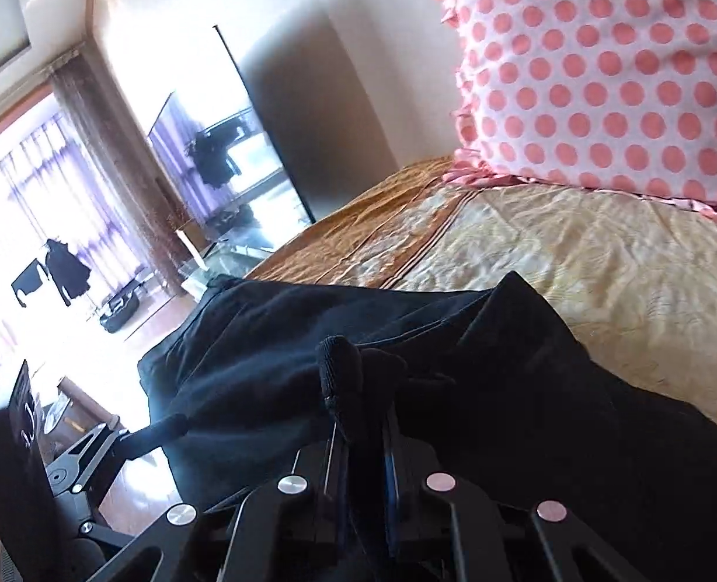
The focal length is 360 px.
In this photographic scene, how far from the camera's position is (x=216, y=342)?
0.334 m

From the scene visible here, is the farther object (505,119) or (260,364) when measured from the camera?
(505,119)

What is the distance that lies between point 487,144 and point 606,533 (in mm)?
471

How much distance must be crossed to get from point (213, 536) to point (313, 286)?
29.6cm

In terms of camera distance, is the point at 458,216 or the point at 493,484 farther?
the point at 458,216

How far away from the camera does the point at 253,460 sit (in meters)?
0.222

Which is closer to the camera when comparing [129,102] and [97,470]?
[97,470]

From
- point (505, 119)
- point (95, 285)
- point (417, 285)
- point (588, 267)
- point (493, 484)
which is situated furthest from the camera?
point (95, 285)

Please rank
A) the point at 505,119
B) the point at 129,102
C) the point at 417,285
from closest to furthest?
the point at 417,285 < the point at 505,119 < the point at 129,102

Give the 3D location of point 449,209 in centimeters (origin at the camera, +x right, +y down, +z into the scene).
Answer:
(11.4, -10.5, 44.1)

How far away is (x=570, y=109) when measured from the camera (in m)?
0.320

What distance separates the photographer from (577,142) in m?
0.333

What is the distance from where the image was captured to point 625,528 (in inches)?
3.94

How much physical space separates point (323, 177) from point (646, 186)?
2.895 feet

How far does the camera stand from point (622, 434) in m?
0.136

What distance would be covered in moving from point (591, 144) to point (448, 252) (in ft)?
0.706

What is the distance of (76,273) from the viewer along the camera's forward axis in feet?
9.943

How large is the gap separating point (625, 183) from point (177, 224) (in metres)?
3.299

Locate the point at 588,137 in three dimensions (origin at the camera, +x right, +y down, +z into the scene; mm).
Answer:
(254, -179, 318)

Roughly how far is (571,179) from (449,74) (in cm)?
31.8

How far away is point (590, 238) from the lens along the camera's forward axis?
28.9cm

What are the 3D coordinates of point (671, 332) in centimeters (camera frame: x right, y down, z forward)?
(21.3, 2.2, 17.6)

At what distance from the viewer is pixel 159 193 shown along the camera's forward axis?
2.897 m
